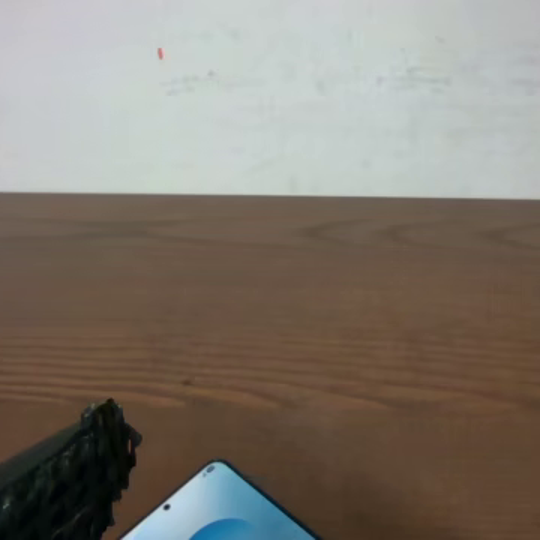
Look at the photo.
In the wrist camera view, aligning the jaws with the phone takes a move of six centimetres left and fifteen centimetres down.
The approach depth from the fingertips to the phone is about ten centimetres.
